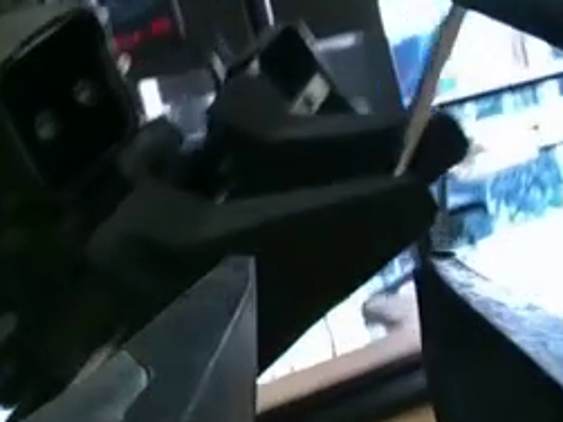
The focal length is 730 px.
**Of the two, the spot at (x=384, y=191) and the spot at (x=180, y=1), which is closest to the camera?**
the spot at (x=384, y=191)

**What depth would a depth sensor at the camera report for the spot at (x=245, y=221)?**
17.1 cm

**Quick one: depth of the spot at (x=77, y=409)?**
6.3 cm

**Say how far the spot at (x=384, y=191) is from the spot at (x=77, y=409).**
10.6 cm

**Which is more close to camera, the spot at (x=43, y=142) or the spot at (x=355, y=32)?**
the spot at (x=43, y=142)

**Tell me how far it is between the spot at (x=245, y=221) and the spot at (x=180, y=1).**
83.1 cm

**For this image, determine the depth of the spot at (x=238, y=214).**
17.4 cm

